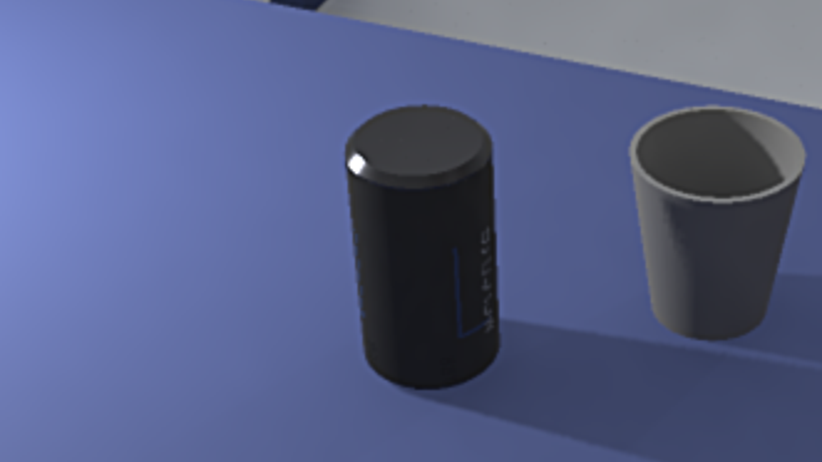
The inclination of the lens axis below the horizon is 35 degrees.
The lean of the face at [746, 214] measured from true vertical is 7 degrees.
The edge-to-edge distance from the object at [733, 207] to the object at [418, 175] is 67 millimeters.
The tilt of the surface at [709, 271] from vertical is 8 degrees.
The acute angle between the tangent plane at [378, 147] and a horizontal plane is 0 degrees.
